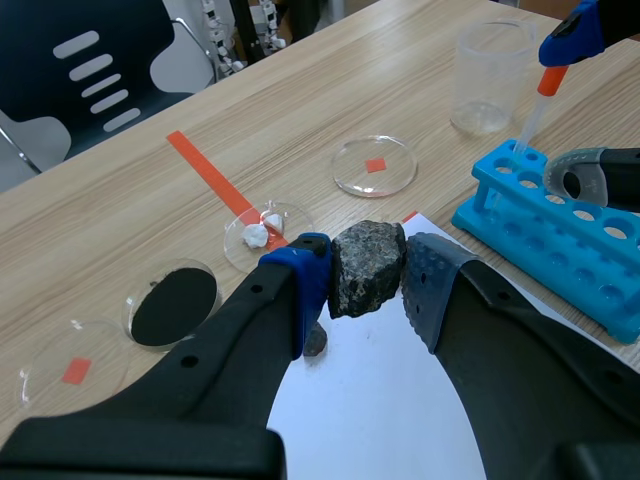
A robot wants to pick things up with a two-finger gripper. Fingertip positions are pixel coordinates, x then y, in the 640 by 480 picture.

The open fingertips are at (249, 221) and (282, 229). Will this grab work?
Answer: No

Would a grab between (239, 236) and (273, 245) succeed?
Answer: Yes

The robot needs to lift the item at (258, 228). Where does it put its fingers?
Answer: [[239, 227], [276, 254]]

